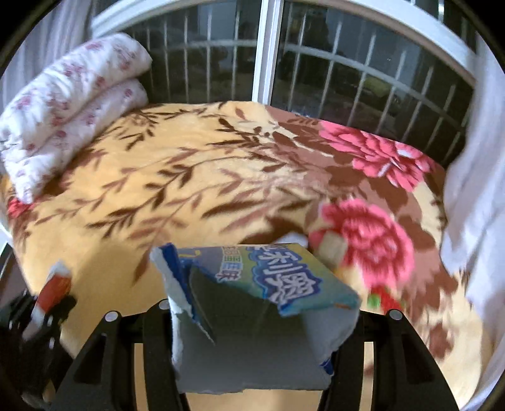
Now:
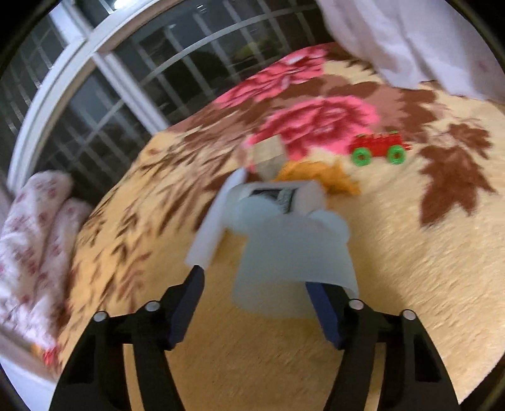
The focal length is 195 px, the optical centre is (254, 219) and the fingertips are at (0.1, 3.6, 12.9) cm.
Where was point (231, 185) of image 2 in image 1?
[291, 240]
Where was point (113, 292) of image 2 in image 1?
[127, 226]
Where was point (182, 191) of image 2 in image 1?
[247, 197]
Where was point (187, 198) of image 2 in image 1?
[248, 209]
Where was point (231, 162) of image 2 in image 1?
[300, 213]
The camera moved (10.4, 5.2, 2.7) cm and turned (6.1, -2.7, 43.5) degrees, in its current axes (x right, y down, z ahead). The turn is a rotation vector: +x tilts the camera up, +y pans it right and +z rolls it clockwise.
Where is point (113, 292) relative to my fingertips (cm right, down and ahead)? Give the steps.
Match in image 1: (127, 226)
Lens distortion: too large to triangulate
Estimated depth: about 23.0 cm
Right of the camera: about -22.1 cm
Down from the camera: about 11.4 cm
From the fingertips = (right, down, depth) - fingertips = (-22.1, 11.4, 23.0) - (0.1, 3.6, 12.9) = (-22.2, 7.8, 10.1) cm
Would closing now pinch that exact spot? no
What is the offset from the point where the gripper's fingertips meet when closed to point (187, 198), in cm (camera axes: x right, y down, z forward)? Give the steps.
Match in image 1: (248, 209)
Lens distortion: small
With the camera's turn undone = (248, 209) rotated by (-6.1, 2.7, -43.5) degrees = (259, 231)
Parallax in x = 259 - 187 = 72 px
Pixels from centre = 259 - 254 = 5 px
Depth = (focal length * move right - pixels from centre * move ahead) / parallax = (195 * 10.4 - 5 * 2.7) / 72 = (2028 - 13.5) / 72 = 2014.5 / 72 = 28.0 cm
Right of the camera: about -10.1 cm
Down from the camera: about -3.3 cm
From the fingertips = (right, down, depth) - fingertips = (-10.1, -3.3, 28.0) - (0.1, 3.6, 12.9) = (-10.2, -6.9, 15.1) cm
Would closing now pinch that exact spot? no
